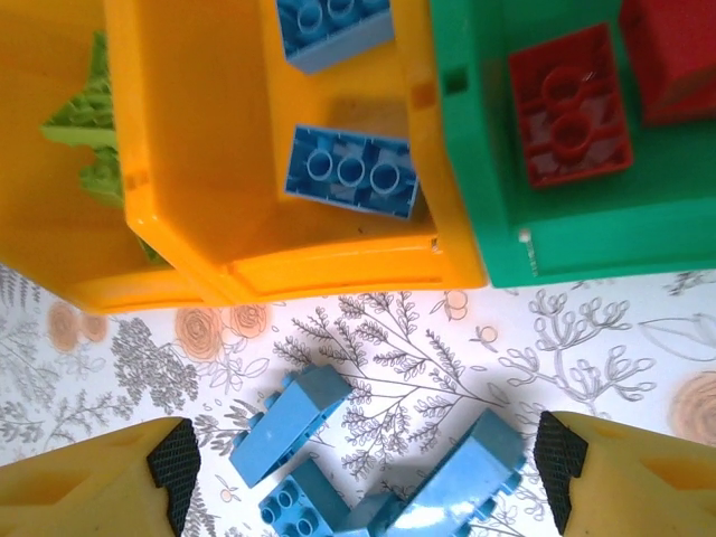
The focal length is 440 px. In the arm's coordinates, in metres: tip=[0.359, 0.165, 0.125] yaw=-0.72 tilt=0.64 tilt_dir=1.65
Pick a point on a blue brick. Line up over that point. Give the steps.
Blue brick: at (351, 170)
Spot straight below the gripper: (483, 346)
Offset right in the picture ≈ -0.049 m
Offset up in the picture ≈ 0.078 m
Picture right, in the arm's axes = (cos(yaw), sin(yaw)) = (cos(-0.72), sin(-0.72)) = (0.752, -0.659)
Picture up, in the arm's axes = (-sin(yaw), cos(yaw)) = (0.659, 0.752)
Move = offset right · picture right + offset up · picture up = -0.049 · (0.752, -0.659) + 0.078 · (0.659, 0.752) = (0.015, 0.091) m
Goal = tip + move = (0.359, 0.165) + (0.015, 0.091) = (0.374, 0.256) m
Length of the move = √(0.015² + 0.091²) = 0.092 m
Lined up before moving (within 0.02 m)? 0.092 ≥ 0.02, so no
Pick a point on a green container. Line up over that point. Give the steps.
Green container: at (644, 218)
Spot straight below the gripper: (483, 346)
Offset right in the picture ≈ 0.056 m
Offset up in the picture ≈ 0.048 m
Picture right, in the arm's axes = (cos(yaw), sin(yaw)) = (cos(-0.72), sin(-0.72)) = (0.752, -0.659)
Picture up, in the arm's axes = (-sin(yaw), cos(yaw)) = (0.659, 0.752)
Move = offset right · picture right + offset up · picture up = 0.056 · (0.752, -0.659) + 0.048 · (0.659, 0.752) = (0.074, -0.001) m
Goal = tip + move = (0.359, 0.165) + (0.074, -0.001) = (0.433, 0.164) m
Length of the move = √(0.074² + (-0.001)²) = 0.074 m
Lined up before moving (within 0.02 m)? 0.074 ≥ 0.02, so no
